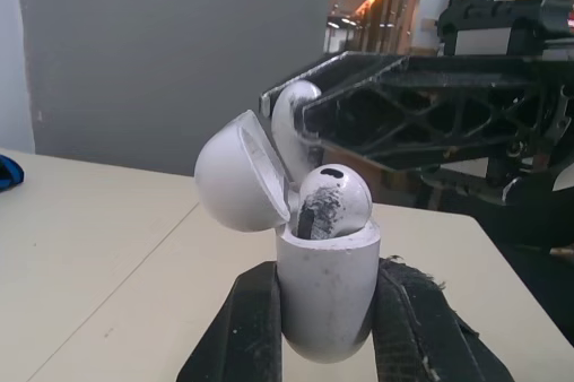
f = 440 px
[INFO] the earbud near 336,199 physical width: 1.3 cm
[INFO] depth reading for the earbud near 336,199: 8.0 cm
